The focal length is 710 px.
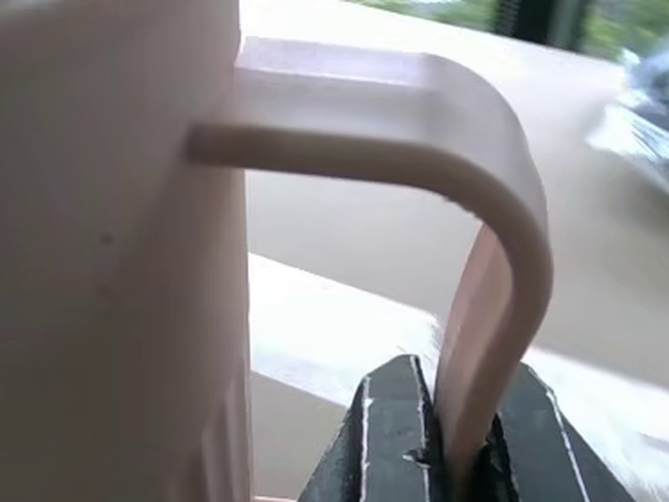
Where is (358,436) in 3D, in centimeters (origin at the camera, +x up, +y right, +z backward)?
(-1.9, 0.2, -7.0)

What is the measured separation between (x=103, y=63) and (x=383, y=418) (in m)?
0.042

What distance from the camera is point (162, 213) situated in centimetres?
6.3

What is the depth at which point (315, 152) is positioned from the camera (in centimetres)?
6.0

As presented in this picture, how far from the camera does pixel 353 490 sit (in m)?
0.064

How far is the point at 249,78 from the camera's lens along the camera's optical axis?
0.066 metres

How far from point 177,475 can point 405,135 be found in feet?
0.156

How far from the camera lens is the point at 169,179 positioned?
6.2 cm

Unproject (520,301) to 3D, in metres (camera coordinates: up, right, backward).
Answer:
(-0.004, 0.016, -0.061)

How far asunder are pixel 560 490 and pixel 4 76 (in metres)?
0.057

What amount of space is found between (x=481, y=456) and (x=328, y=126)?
37 millimetres

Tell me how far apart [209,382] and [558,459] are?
0.124 ft

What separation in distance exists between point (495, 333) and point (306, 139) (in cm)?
2.4

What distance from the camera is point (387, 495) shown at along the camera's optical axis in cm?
6.3

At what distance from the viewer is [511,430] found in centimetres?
6.9

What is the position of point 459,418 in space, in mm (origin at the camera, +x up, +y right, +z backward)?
(-17, 12, -69)

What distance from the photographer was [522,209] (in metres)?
0.058

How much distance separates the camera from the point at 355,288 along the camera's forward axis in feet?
0.860
